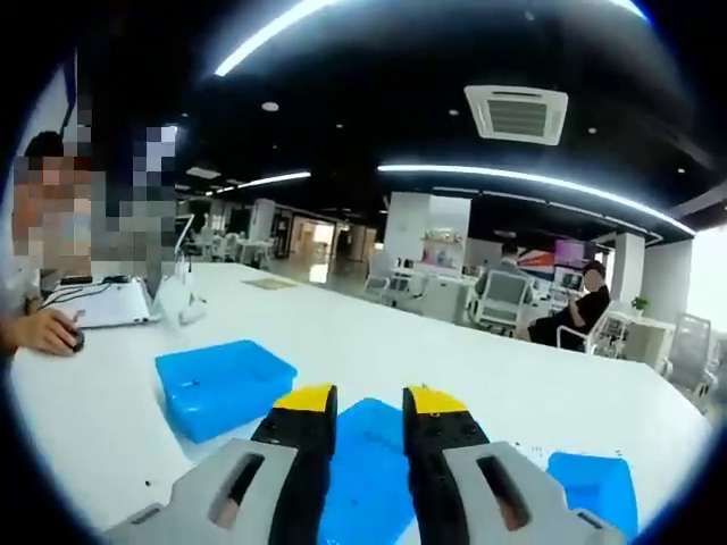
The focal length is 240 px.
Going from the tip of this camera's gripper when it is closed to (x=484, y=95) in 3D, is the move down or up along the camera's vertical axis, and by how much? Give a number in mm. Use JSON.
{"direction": "up", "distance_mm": 1554}

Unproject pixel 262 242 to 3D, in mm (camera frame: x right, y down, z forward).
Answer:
(-2088, -624, 4407)

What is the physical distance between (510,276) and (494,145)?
165.1cm

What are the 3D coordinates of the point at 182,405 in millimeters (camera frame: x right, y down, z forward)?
(-179, 127, 152)

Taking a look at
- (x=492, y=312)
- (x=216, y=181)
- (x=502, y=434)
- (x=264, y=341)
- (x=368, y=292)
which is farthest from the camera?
(x=216, y=181)

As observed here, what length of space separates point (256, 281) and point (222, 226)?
4363 mm

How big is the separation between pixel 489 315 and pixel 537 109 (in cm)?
204.5

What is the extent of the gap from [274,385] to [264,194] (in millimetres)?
4950

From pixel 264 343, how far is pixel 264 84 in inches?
110.99

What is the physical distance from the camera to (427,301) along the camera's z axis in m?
2.945

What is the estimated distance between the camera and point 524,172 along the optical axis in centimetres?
270.4

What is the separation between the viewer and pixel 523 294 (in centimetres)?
202.2

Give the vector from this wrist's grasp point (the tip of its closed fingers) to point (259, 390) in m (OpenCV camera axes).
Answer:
(-0.134, 0.076, 0.101)

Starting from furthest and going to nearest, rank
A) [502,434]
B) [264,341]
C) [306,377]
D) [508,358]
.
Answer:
[508,358], [264,341], [306,377], [502,434]

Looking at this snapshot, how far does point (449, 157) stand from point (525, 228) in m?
2.120

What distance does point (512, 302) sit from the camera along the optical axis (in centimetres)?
208.9

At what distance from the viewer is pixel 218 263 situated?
1.336 meters

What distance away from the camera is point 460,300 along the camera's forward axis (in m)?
2.935

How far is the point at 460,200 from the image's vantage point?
3743 mm

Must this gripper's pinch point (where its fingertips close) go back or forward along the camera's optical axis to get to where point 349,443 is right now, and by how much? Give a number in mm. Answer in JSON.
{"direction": "forward", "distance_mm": 64}

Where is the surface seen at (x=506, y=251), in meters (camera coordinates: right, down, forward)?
(1.432, -0.234, 2.209)

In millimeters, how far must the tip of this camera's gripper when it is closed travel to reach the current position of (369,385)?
270

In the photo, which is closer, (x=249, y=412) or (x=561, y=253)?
(x=249, y=412)

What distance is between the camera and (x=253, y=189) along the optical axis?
172.18 inches

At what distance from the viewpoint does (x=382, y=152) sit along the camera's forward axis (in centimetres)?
339.7

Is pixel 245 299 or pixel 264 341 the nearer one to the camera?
pixel 264 341
